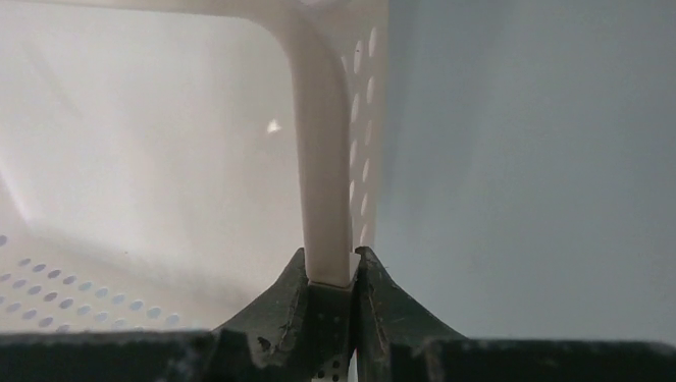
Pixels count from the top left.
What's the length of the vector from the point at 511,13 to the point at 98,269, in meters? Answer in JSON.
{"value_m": 0.308}
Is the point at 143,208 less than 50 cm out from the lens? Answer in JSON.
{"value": true}
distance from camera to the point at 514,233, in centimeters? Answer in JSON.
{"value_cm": 25.6}
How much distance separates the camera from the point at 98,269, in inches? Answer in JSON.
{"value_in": 11.4}
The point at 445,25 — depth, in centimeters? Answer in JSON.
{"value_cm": 28.8}
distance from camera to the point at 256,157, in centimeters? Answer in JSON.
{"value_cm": 20.9}
